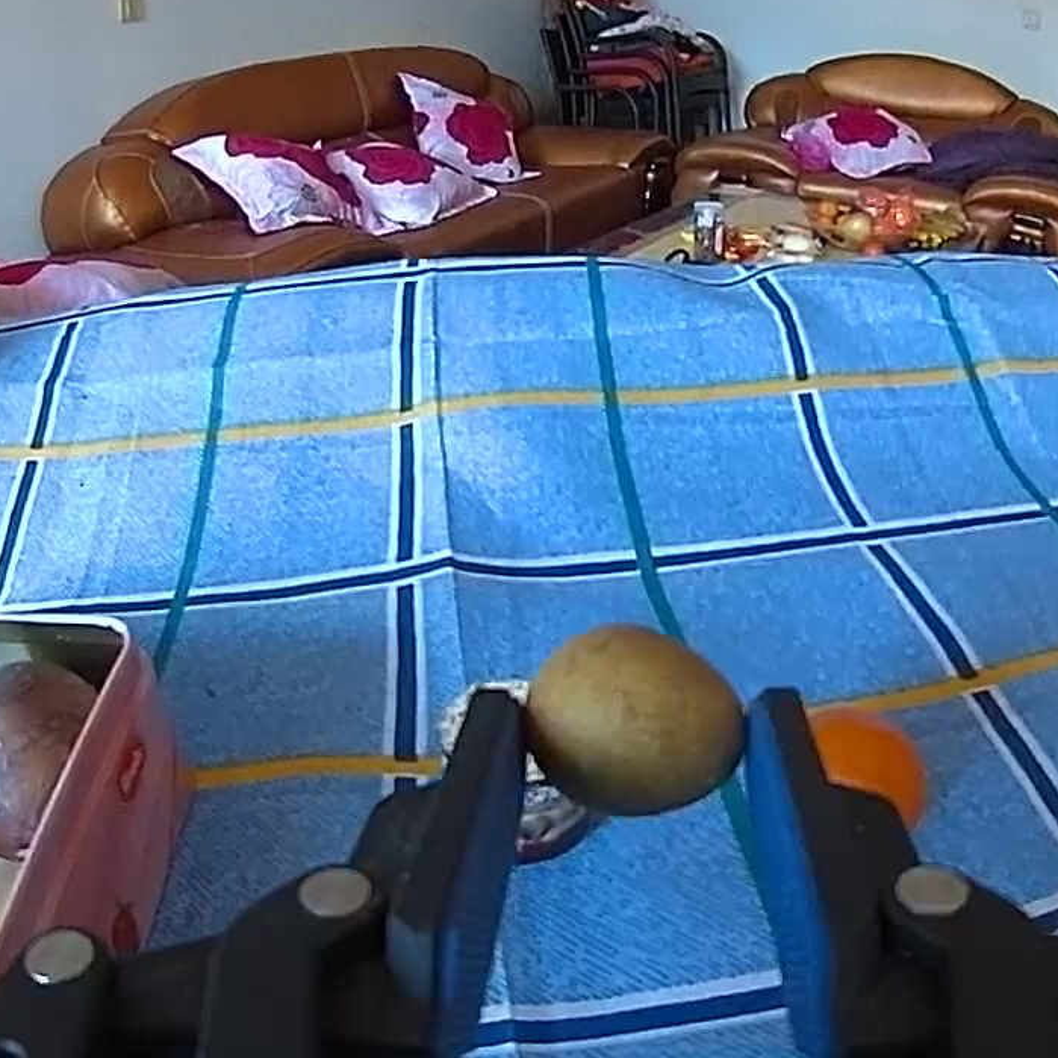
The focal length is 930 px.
**Suppose the small orange fruit located at <872, 762> is to be moved into the brownish-green round fruit located at <634, 719>'s column of the photo. Is the needed shift toward the left?**
yes

**If I pad the canvas so the open metal tin located at <85, 659> ends up centred, which side needs the extra padding, left or right?**
left

**Imagine showing someone this image flipped left-to-right; which object would they see farther right, the small orange fruit located at <872, 762> or the purple-brown fruit located at <8, 757>?**
the purple-brown fruit

